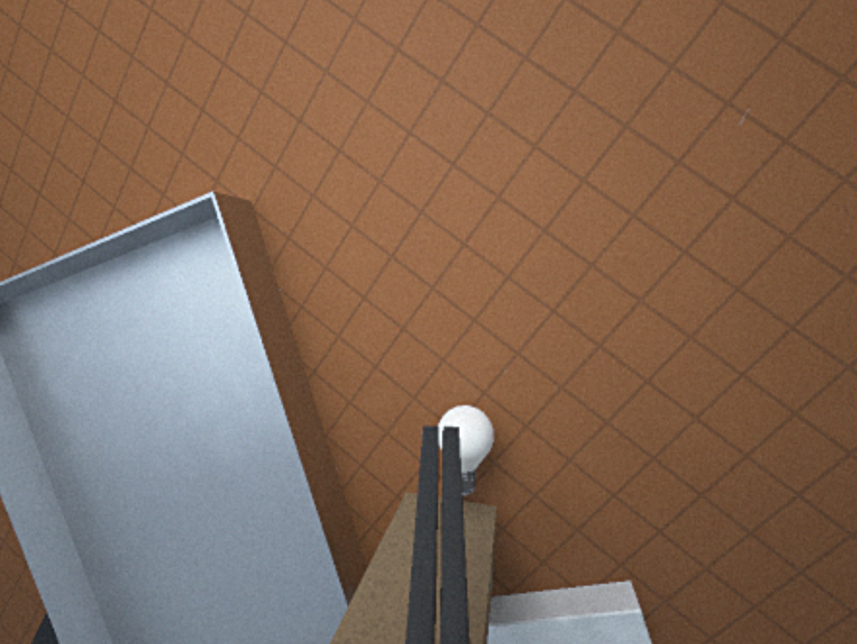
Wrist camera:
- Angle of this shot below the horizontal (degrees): 74°
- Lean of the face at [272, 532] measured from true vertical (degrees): 90°
